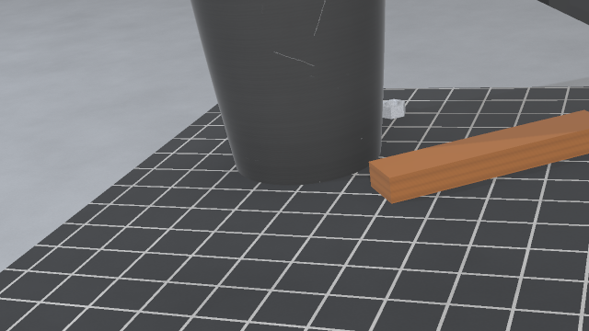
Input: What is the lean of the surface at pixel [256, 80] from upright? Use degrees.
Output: 6 deg
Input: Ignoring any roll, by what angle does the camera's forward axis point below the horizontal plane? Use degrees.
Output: 21 deg
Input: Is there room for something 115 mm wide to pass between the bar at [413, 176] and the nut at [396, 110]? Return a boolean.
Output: false
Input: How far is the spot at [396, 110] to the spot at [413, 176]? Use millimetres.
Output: 107 mm
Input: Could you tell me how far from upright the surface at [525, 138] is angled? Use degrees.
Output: 90 deg
